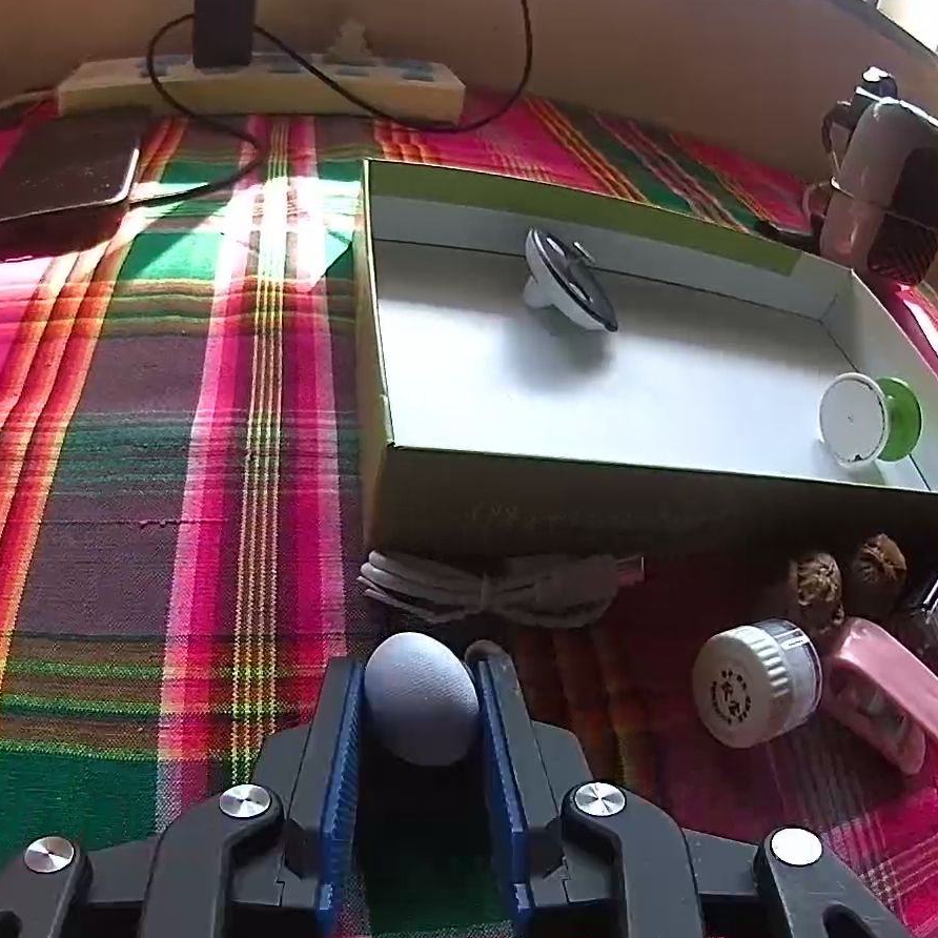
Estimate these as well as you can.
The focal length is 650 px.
After rotating this photo by 180 degrees, is the white ribbed cap at (752, 676) to the right or left of the grey ball?
[1] right
[2] left
-> 2
Name the side of the grey ball where the white ribbed cap at (752, 676) is, left or right.
[1] left
[2] right
-> 2
Which side edge of the image, left or right, would the plaid cloth at (16, 586) reach if pushed sideways along the longest route out?
[1] left
[2] right
-> 2
